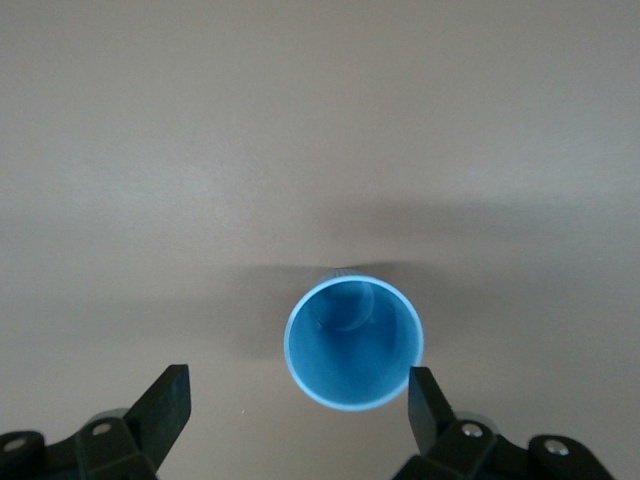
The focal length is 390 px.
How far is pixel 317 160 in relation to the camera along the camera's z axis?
318 mm

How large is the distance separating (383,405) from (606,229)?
24.5 cm

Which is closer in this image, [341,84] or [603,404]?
[341,84]

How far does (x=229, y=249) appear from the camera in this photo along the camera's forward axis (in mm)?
325

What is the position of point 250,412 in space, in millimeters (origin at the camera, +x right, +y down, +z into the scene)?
(-64, 149, 341)

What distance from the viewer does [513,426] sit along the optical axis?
0.346m

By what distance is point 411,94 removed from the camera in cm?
31.3

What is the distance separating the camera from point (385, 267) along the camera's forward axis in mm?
329

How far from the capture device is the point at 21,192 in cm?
31.7

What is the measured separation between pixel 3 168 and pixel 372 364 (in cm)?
33.3

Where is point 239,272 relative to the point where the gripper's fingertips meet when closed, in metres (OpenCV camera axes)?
(-0.060, -0.038, 0.163)

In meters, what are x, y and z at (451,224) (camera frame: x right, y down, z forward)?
(0.108, -0.017, 0.325)

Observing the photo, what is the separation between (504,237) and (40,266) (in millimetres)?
393

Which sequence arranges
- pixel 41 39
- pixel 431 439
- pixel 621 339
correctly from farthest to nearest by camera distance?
pixel 621 339, pixel 41 39, pixel 431 439

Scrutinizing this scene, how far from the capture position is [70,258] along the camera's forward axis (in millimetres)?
324

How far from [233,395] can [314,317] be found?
0.333ft

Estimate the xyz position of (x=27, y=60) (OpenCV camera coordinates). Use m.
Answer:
(-0.235, -0.146, 0.306)

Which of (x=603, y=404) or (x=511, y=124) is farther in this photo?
(x=603, y=404)

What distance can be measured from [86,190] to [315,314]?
0.216 metres

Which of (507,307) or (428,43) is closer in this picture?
(428,43)

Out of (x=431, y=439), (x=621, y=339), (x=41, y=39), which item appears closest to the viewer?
(x=431, y=439)

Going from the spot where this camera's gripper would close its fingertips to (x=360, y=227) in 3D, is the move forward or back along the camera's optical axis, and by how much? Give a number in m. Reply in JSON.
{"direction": "forward", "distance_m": 0.160}

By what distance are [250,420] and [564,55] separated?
0.405 m

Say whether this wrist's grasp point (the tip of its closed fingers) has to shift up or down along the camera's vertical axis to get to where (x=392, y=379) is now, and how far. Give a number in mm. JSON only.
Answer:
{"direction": "down", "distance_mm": 22}

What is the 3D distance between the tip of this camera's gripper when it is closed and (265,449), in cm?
22.2

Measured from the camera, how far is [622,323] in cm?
33.7

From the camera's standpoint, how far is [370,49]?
309 millimetres
